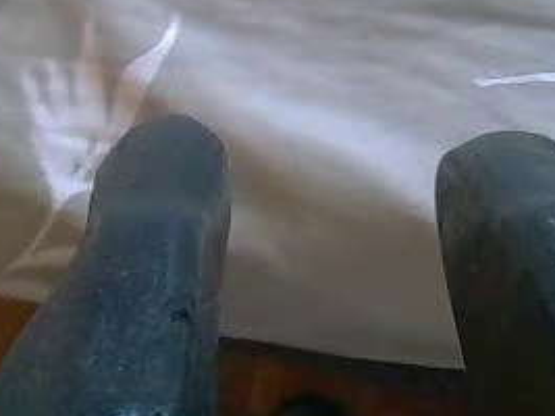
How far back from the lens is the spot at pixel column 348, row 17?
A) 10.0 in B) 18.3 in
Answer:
A) 10.0 in
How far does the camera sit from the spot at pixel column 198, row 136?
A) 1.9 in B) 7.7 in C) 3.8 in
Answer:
C) 3.8 in
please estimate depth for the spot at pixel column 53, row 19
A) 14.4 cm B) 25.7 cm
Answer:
B) 25.7 cm
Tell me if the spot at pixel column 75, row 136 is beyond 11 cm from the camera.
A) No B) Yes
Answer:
B) Yes
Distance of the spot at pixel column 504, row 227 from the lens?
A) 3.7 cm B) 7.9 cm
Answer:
B) 7.9 cm
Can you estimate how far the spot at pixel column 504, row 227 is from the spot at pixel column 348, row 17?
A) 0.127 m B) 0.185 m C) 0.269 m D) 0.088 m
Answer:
B) 0.185 m
